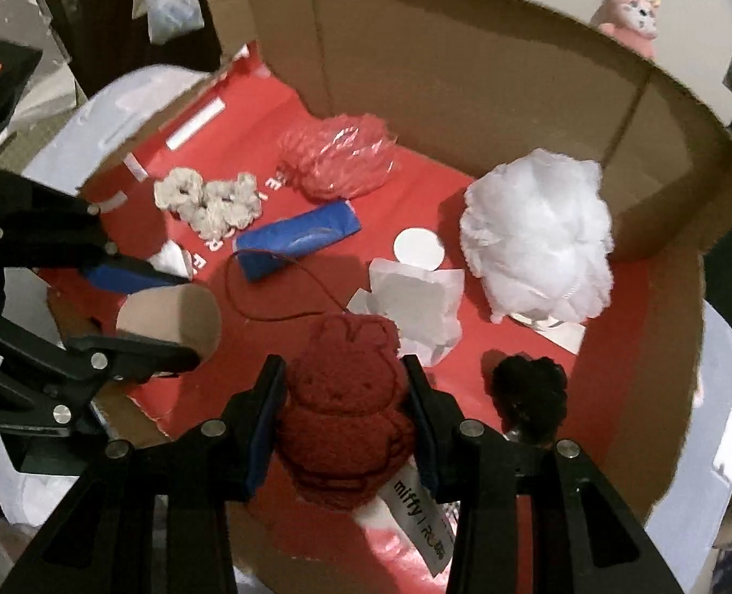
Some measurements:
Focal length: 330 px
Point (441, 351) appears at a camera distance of 17cm.
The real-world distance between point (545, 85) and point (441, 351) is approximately 16cm.
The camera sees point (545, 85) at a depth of 14cm.
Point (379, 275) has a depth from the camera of 18cm.
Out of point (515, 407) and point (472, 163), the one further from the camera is point (472, 163).
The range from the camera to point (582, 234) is 14cm.
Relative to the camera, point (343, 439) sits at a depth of 8cm.
